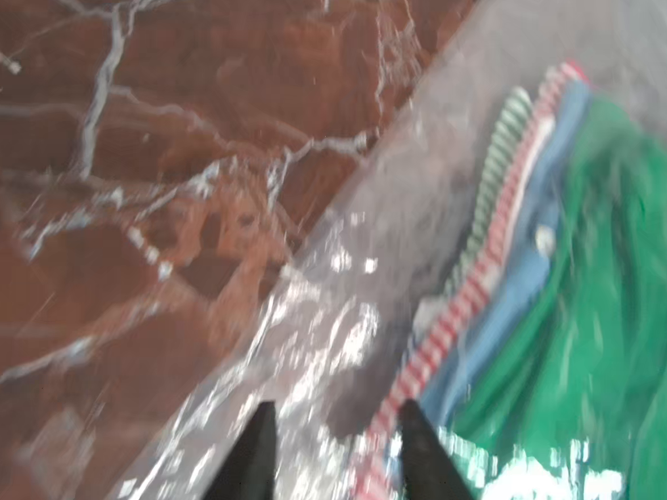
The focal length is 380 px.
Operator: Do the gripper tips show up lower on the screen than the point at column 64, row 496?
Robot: no
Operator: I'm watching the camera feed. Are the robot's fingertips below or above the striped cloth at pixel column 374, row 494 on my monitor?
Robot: above
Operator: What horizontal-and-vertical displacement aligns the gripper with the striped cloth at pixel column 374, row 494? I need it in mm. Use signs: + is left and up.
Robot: -19, -123
